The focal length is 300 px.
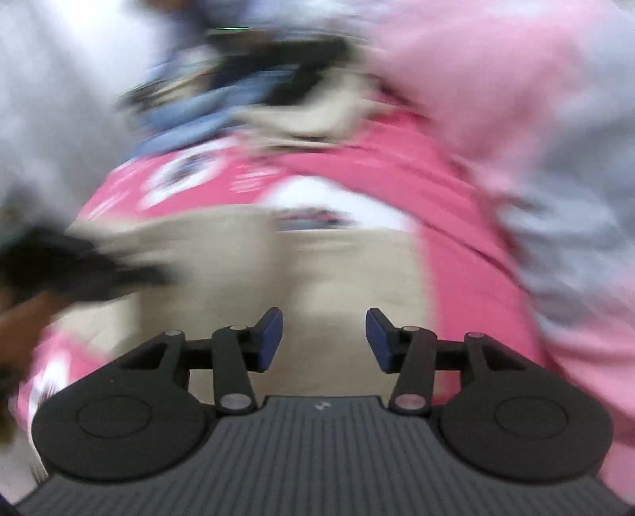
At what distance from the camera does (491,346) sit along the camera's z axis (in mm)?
80

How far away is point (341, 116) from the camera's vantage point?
404 millimetres

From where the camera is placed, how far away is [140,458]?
3.7 cm

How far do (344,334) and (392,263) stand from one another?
0.08 meters

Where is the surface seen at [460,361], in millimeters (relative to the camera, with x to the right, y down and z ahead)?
(43, 30, 83)

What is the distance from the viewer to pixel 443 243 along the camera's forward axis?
0.868ft

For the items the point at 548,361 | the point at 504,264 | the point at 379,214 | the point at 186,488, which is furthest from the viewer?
the point at 379,214

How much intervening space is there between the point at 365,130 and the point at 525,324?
0.35 metres

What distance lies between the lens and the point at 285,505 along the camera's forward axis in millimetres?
33

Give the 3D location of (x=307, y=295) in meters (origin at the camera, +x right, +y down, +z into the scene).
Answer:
(-0.016, 0.026, 0.270)

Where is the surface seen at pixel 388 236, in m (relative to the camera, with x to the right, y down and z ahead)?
(0.064, -0.031, 0.289)

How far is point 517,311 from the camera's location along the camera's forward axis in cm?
20.1

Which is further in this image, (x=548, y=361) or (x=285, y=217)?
(x=285, y=217)

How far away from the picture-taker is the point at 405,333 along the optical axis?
10.1 centimetres

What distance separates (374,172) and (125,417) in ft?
1.22

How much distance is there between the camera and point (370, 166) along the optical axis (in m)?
0.38

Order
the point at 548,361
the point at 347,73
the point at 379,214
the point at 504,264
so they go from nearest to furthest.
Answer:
the point at 548,361 < the point at 504,264 < the point at 379,214 < the point at 347,73

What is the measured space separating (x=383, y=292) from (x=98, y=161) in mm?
1971

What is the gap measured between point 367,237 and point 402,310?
3.53 inches

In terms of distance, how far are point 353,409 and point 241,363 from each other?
0.110ft

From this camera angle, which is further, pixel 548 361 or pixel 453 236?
pixel 453 236

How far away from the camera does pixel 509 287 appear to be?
0.701 ft

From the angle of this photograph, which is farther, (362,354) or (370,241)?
(370,241)
